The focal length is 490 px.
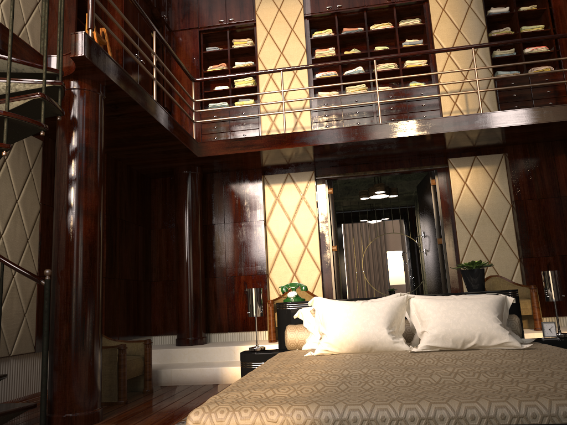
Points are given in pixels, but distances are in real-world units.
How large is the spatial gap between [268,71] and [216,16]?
1.63 m

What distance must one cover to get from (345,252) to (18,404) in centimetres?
518

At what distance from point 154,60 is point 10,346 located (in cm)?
257

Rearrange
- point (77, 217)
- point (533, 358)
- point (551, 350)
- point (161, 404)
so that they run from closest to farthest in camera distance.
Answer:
point (533, 358) → point (551, 350) → point (77, 217) → point (161, 404)

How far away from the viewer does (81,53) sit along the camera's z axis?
300cm

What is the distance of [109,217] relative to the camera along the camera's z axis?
479cm

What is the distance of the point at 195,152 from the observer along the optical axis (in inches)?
199

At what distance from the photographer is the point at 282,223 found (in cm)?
562

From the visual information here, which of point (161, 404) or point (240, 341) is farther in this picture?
point (240, 341)

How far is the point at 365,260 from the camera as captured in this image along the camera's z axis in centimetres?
731

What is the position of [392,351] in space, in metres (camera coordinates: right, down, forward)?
(0.53, 0.68, 2.40)

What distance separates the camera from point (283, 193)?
5.68 m

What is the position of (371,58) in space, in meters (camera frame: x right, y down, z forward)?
(0.90, -1.59, 5.06)

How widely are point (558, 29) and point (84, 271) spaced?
562 cm

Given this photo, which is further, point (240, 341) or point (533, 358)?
point (240, 341)

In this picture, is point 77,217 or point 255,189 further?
point 255,189

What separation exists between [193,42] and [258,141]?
2.07m

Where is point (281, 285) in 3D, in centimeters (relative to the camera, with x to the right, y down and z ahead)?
(-2, 82, 550)

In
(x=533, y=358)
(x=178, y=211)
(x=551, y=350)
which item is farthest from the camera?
(x=178, y=211)

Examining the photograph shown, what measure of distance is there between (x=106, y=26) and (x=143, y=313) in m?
3.11

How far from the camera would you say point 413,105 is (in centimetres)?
570

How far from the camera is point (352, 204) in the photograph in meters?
7.48

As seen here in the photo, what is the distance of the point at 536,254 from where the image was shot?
5074mm
